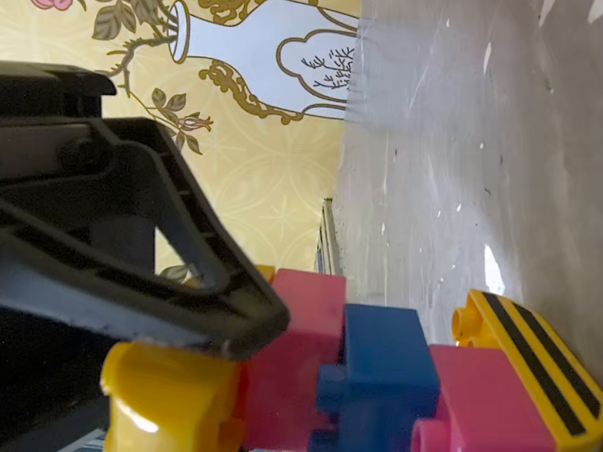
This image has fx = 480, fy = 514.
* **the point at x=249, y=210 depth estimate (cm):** 69.4
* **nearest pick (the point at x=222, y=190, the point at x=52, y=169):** point at x=52, y=169
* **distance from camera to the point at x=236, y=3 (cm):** 56.8
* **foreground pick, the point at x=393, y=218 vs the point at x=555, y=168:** point at x=555, y=168
